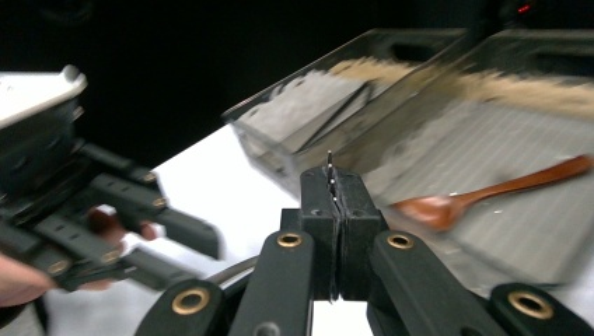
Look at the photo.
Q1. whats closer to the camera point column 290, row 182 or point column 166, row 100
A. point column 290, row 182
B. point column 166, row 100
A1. A.

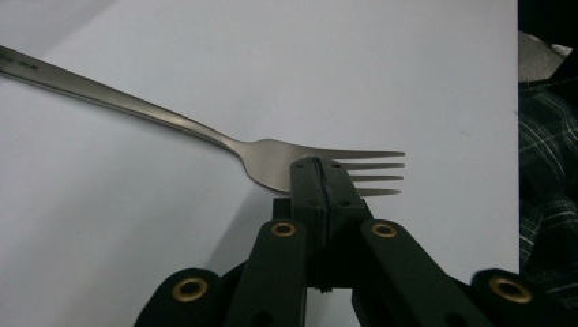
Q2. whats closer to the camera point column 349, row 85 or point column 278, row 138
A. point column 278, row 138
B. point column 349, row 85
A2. A.

